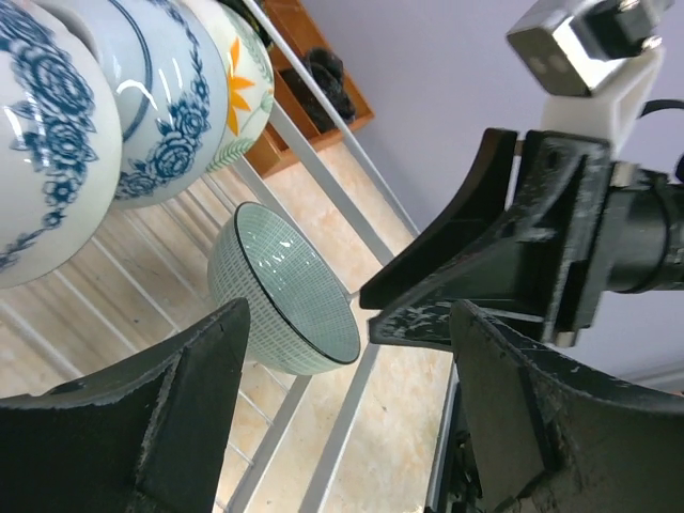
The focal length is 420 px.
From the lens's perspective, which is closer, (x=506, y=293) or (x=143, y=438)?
(x=143, y=438)

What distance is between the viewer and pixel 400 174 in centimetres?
65.1

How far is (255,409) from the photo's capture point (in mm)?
304

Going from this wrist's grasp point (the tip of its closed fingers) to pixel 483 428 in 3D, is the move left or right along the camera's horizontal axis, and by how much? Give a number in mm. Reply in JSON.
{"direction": "right", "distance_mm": 36}

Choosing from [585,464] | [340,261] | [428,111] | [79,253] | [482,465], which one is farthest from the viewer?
[428,111]

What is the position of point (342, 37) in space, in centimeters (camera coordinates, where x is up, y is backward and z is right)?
(30.6, -57.9, -0.7)

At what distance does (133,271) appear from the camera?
27.9cm

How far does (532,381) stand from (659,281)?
0.167m

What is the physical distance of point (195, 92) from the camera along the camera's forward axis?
7.69 inches

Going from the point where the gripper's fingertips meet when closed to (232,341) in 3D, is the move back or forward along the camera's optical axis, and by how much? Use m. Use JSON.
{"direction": "back", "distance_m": 0.020}

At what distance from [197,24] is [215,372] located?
18.1 centimetres

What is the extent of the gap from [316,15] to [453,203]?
18.60 inches

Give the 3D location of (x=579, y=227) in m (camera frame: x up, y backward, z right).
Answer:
(0.012, -0.171, 0.096)

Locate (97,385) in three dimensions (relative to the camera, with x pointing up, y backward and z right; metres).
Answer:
(-0.023, -0.076, -0.046)

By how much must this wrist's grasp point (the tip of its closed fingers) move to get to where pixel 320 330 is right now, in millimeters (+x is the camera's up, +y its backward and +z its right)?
(-28, -118, -19)

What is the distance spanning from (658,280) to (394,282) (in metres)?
0.129

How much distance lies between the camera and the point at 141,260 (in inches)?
11.31

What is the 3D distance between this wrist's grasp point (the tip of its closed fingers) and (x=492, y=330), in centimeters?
5.4

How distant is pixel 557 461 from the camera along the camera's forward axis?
2.83 inches

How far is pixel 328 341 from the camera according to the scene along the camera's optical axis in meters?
0.259

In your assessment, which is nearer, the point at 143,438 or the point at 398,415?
the point at 143,438

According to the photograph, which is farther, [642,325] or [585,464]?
[642,325]

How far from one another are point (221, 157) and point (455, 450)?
1.254 feet

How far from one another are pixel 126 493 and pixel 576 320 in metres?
0.186

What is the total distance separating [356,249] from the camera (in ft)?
1.636

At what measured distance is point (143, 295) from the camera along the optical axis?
0.278m

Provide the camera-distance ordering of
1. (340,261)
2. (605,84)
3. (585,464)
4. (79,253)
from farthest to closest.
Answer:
(340,261) → (79,253) → (605,84) → (585,464)
